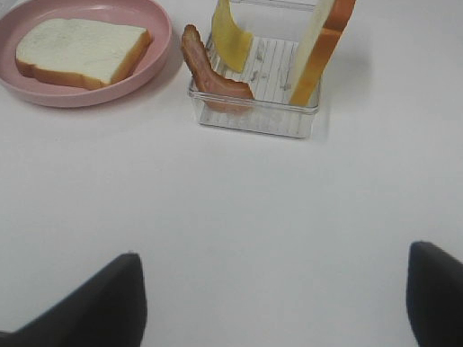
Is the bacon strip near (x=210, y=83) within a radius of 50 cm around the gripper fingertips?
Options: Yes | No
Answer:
Yes
